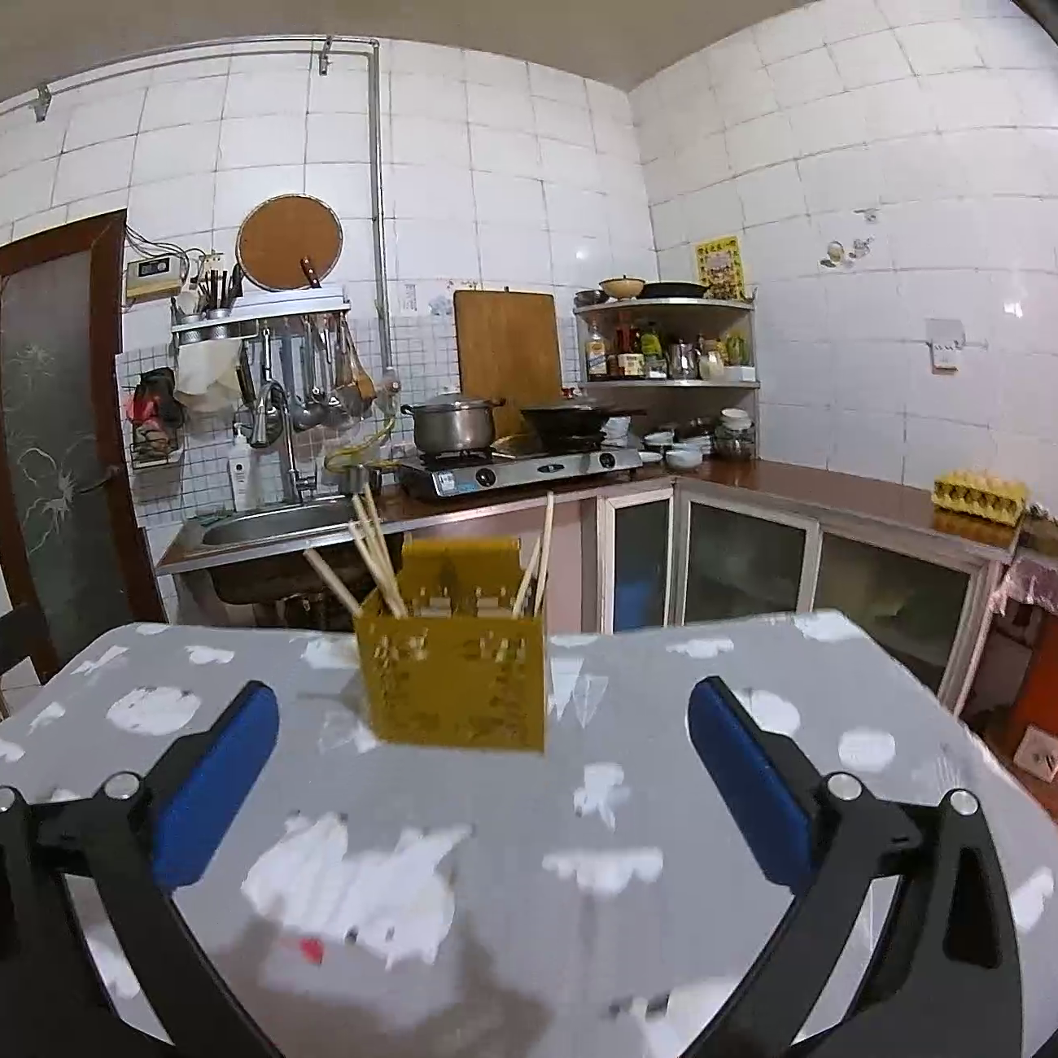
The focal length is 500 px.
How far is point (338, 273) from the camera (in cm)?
151.4
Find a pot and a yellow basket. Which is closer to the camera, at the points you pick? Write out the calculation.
Pot: at (448, 420), depth: about 140.9 cm
Yellow basket: at (453, 674), depth: about 38.7 cm
Depths: 38.7 < 140.9
Closer: yellow basket
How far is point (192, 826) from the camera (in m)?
0.063
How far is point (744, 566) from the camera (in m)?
1.390
